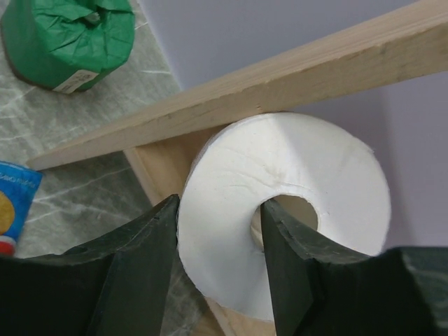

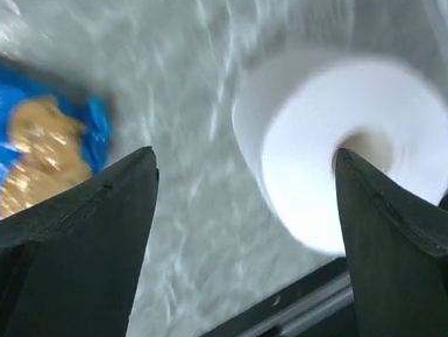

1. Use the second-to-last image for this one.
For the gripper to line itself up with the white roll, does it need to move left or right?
right
